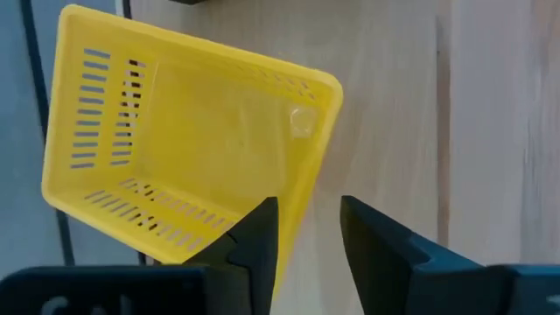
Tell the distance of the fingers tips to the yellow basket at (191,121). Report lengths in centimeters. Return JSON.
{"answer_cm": 13.1}

